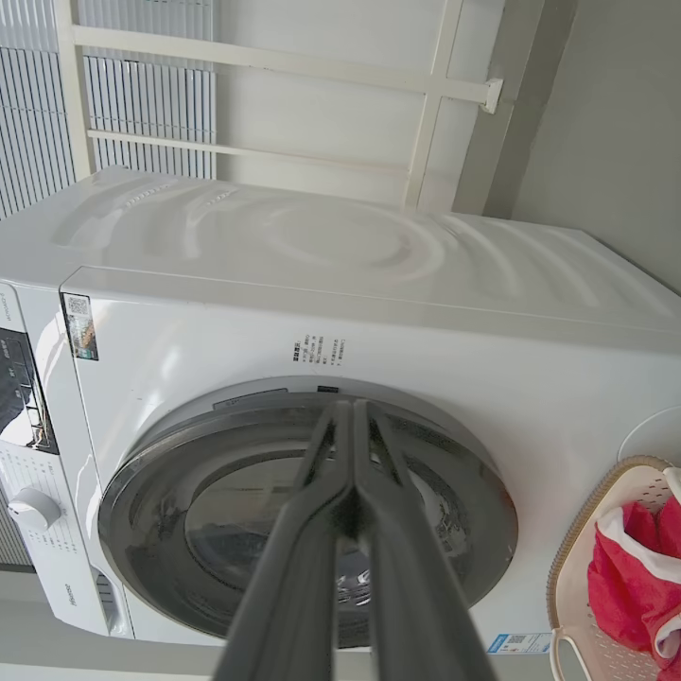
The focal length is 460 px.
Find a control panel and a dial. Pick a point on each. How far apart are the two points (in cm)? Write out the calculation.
Control panel: pixel (4, 384), depth ≈ 47.8 cm
Dial: pixel (34, 509), depth ≈ 56.4 cm
Difference in the image plane ≈ 15.6 cm
Depth difference = 56.4 - 47.8 = 8.6 cm
Distance = √(difference in the image plane² + depth difference²) = √(15.6² + 8.6²) = 17.8 cm
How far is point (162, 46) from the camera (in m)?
1.11
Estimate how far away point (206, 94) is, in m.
1.21
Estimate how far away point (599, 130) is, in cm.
86.3
